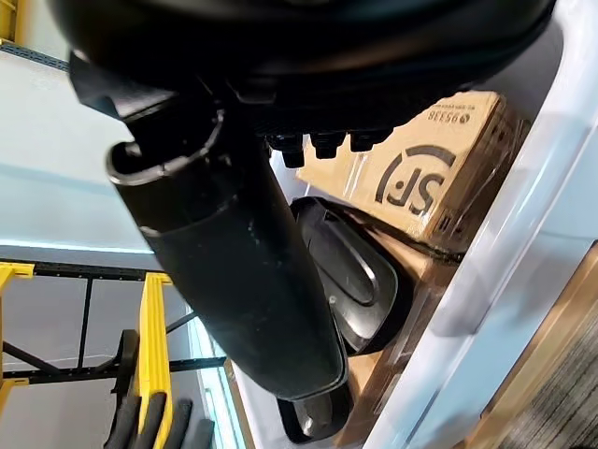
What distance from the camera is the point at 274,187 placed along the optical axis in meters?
0.063

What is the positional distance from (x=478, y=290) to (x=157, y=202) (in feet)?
0.625

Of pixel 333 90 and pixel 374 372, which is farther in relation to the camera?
pixel 374 372

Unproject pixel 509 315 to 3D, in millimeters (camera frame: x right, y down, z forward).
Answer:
(145, 56, 194)

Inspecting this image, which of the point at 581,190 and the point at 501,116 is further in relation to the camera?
the point at 501,116

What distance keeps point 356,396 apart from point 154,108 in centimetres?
37.6

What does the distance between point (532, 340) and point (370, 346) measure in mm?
148

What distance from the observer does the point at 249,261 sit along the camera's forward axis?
0.198 feet

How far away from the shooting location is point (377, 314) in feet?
1.010

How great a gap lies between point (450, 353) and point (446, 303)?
0.033 meters

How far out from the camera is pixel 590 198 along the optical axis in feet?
0.592

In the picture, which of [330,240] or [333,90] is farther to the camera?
[330,240]

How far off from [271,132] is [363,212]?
0.956 feet

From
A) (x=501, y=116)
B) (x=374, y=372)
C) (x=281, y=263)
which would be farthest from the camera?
(x=374, y=372)

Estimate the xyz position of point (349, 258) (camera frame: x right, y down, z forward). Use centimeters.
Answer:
(6.6, 3.2, 35.9)

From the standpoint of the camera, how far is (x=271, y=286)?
0.065m

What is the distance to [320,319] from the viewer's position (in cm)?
7.7

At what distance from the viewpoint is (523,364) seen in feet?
0.862

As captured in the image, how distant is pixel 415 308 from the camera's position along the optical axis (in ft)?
0.959

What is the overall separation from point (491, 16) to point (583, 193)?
0.191 metres

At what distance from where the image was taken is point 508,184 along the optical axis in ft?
0.547

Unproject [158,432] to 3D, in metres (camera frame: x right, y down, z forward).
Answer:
(-0.127, 0.181, 0.257)

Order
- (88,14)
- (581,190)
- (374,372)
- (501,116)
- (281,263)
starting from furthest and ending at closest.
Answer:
(374,372) > (501,116) > (581,190) > (281,263) > (88,14)
